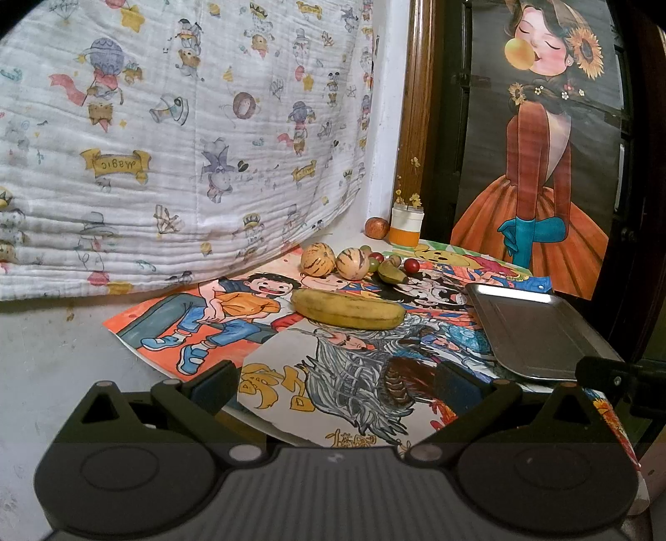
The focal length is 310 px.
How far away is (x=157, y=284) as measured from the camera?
0.29 m

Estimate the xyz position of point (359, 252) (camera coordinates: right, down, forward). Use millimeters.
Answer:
(36, -55, 466)

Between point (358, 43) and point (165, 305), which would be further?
point (358, 43)

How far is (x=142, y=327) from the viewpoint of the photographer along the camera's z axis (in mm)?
254

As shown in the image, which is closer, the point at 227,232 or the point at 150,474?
the point at 150,474

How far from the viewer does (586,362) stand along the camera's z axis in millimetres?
137

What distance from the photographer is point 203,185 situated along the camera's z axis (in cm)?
30.1

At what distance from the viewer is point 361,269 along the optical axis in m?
0.46

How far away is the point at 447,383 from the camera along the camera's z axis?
0.13 metres

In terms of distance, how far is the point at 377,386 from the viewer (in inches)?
8.99

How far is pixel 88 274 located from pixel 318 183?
1.311 feet

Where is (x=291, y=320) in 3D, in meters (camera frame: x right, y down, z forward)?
(-0.048, 0.034, 0.333)

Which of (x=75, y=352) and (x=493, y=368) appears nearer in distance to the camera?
(x=75, y=352)

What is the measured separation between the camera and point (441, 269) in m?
0.58

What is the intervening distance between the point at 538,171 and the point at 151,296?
1085mm

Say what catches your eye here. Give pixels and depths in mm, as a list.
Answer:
- banana (348, 309): 322 mm

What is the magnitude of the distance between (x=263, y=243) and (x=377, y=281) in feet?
0.62

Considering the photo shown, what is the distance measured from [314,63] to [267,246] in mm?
306
